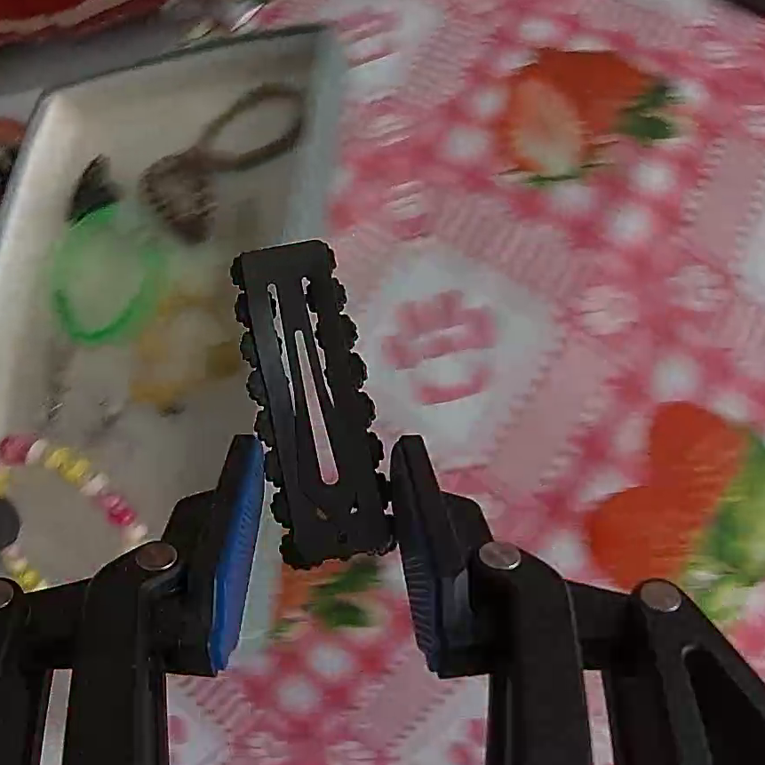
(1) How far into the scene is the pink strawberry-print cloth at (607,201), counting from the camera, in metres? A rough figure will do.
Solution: ~0.20 m
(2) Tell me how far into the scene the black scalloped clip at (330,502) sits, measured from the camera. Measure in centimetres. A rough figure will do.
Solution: ~12 cm
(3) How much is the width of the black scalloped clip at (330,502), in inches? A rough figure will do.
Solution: ~1 in
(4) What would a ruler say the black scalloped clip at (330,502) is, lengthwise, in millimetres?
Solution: ~80 mm
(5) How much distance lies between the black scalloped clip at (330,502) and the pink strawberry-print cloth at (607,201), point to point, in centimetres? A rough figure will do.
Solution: ~17 cm
